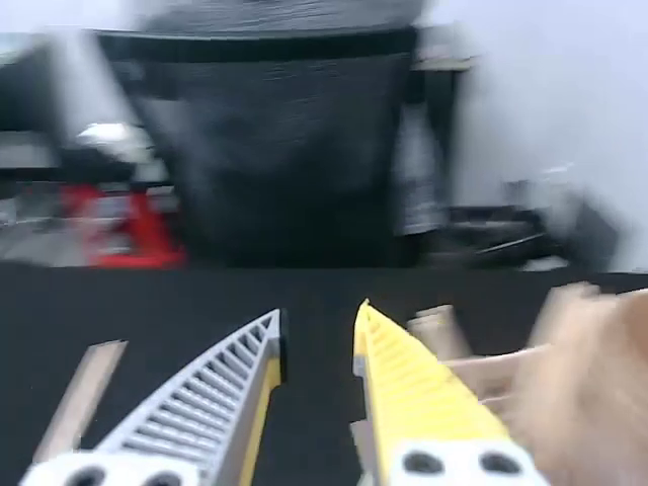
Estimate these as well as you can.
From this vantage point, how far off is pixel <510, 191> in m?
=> Somewhere near 1.56 metres.
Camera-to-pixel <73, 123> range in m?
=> 1.77 metres from the camera.
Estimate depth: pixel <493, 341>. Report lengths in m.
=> Depth: 0.44 metres.
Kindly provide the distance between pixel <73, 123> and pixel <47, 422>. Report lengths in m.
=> About 1.67 metres.
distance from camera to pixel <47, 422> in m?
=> Estimated at 0.38 metres.
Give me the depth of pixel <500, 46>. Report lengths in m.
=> That's 1.36 metres.
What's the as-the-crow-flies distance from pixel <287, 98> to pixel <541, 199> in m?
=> Estimated: 1.08 metres.
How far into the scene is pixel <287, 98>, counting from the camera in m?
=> The depth is 0.65 metres.
